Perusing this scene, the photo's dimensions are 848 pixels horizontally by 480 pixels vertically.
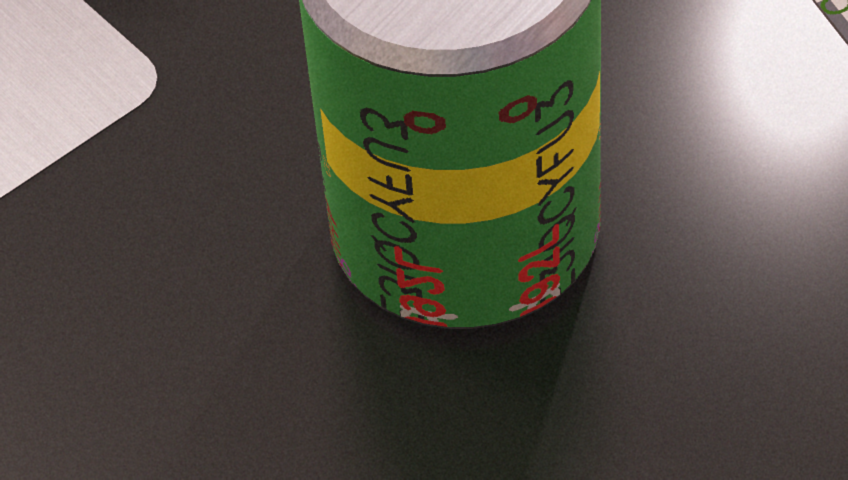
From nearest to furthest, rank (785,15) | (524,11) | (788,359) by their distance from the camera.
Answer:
(524,11)
(788,359)
(785,15)

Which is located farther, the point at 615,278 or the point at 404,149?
the point at 615,278

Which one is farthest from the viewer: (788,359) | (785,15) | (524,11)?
(785,15)

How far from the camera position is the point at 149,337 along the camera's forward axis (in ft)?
2.239

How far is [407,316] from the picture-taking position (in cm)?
67.5

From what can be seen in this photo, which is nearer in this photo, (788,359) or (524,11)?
(524,11)

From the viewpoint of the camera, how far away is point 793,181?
27.70 inches

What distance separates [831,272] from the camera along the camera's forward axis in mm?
684

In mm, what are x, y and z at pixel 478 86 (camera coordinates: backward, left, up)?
(-597, -13, 36)

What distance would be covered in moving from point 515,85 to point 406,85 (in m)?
0.026

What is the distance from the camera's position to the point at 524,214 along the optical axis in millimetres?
641

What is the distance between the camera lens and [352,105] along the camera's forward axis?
61.6cm

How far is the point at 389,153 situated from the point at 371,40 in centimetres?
3.6

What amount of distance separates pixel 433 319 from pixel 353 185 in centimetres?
4.9

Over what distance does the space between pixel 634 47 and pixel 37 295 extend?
0.609 feet

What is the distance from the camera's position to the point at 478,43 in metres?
0.593

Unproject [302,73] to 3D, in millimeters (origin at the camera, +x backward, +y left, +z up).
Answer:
(-737, 35, 48)

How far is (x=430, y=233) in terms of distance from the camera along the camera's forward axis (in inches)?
25.29

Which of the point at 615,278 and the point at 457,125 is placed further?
the point at 615,278

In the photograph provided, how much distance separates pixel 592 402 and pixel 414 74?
0.378 feet

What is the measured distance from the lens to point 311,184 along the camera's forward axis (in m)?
0.712

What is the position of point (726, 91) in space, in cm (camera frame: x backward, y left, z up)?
(-72.5, -8.6, 4.2)

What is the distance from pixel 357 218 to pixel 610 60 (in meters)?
0.116
